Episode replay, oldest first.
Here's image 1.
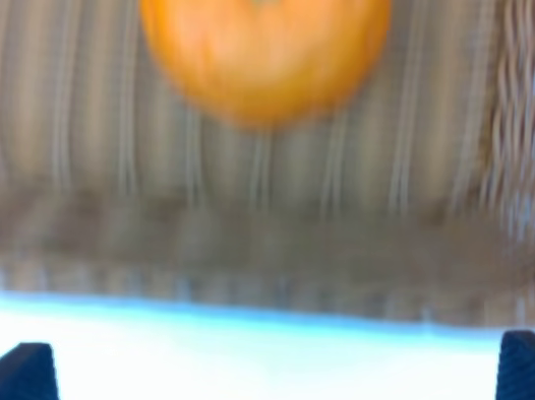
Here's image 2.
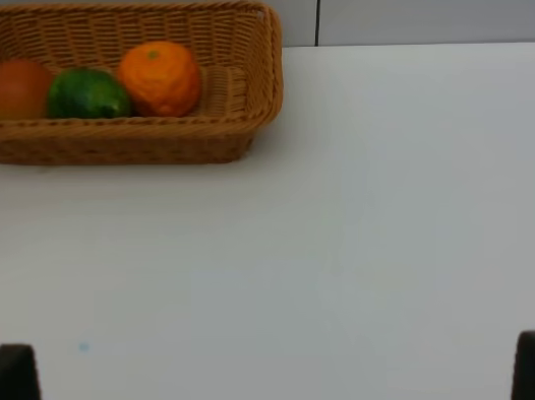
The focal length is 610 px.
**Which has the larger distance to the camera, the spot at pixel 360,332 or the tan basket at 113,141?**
The farther one is the tan basket at 113,141.

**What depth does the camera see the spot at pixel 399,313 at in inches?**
17.4 in from the camera.

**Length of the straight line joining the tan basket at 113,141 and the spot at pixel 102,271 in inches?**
I get 4.4 in.

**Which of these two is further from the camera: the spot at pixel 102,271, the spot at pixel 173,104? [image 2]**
The spot at pixel 173,104, I'd say.

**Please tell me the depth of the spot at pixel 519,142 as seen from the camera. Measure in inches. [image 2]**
Its depth is about 22.5 in.

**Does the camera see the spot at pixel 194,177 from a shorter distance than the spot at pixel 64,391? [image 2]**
no

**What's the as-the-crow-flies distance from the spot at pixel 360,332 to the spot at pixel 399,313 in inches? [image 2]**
Just about 1.3 in.

